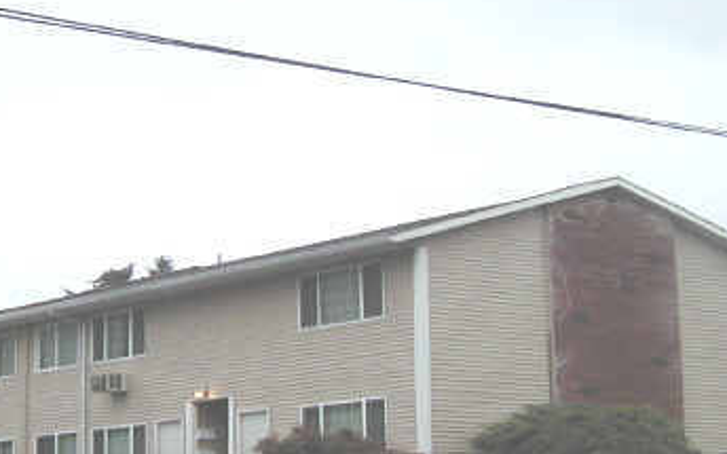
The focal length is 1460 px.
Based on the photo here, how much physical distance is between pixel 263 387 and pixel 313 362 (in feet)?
4.73

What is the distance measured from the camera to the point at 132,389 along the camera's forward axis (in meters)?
30.6

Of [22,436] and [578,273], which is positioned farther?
[22,436]

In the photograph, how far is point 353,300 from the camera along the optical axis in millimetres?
26215

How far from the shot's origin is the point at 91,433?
31428 millimetres

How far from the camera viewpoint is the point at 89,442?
31.4 meters

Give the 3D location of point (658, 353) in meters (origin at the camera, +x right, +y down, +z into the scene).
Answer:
(5.56, 2.40, 27.78)

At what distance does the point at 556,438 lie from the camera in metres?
24.2

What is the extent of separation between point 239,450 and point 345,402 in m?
3.03

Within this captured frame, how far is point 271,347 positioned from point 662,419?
23.9ft

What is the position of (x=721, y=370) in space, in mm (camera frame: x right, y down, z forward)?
(7001, 2817, 28871)

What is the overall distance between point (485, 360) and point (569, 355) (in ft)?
6.45

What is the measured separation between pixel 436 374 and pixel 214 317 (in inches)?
237

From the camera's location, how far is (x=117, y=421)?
1215 inches

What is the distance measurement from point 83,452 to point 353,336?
867 cm

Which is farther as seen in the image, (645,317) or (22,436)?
(22,436)

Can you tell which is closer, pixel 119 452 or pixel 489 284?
pixel 489 284

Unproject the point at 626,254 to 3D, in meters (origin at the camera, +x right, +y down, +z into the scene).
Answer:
(4.97, 0.52, 27.86)

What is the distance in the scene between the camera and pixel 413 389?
24.8 meters

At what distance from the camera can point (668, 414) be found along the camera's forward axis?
2754cm

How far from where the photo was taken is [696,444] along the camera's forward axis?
28.0 m
